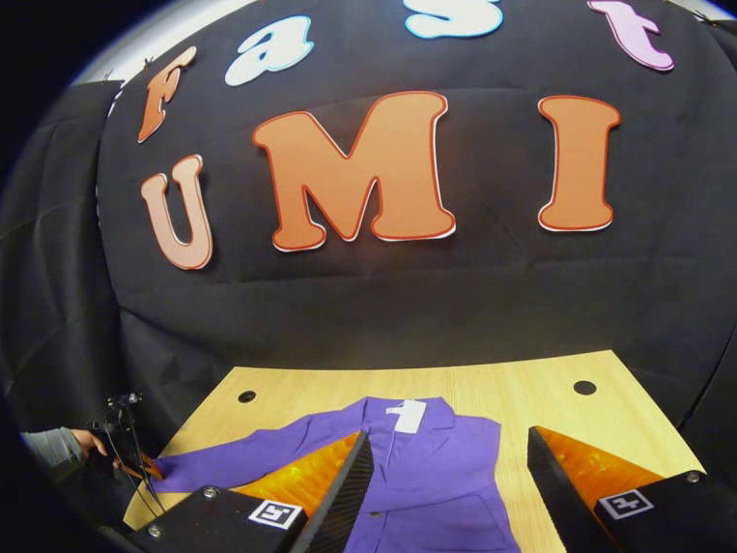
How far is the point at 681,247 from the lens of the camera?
425 mm

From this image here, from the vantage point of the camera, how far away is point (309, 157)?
526 millimetres

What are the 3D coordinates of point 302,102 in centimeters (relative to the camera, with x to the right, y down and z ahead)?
(-14.3, -36.6, 48.8)

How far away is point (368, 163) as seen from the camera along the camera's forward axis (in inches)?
20.18

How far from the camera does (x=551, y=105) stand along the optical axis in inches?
15.38

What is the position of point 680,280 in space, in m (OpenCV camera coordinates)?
(0.725, -0.012, 0.453)

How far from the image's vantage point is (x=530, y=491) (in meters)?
0.322

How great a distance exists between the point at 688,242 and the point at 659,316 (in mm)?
236

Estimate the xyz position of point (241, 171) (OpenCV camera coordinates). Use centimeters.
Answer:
(-27.2, -24.5, 57.3)

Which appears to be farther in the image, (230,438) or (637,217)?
(230,438)

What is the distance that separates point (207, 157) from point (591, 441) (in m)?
1.020

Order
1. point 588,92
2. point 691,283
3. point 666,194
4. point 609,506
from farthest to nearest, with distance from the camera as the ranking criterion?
point 691,283 → point 666,194 → point 588,92 → point 609,506

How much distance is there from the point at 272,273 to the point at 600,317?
76.6 centimetres

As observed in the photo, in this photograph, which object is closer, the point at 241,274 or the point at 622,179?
the point at 622,179

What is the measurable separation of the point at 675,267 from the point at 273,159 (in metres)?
0.912

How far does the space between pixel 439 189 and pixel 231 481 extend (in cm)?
72.5

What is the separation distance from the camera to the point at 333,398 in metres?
0.685

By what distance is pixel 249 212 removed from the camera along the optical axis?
2.004 feet

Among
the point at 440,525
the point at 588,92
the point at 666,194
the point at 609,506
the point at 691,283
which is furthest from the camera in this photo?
the point at 691,283

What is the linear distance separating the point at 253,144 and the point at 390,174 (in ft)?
0.962

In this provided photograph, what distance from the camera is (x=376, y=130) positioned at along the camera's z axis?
1.581ft

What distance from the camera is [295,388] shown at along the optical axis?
2.468 ft
